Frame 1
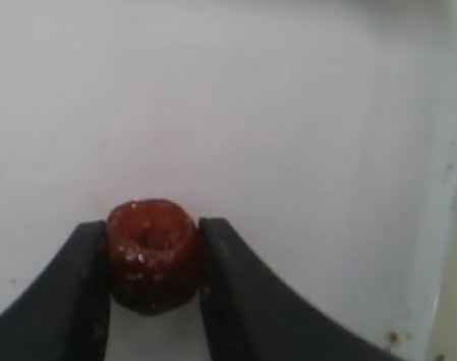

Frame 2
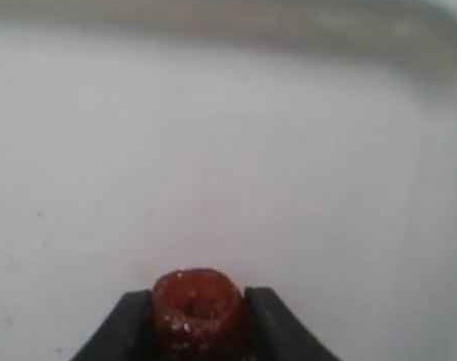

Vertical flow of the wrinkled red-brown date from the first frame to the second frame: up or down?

down

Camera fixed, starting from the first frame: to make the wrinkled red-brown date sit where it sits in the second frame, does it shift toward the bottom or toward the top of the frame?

toward the bottom

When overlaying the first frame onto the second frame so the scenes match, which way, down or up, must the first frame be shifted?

down

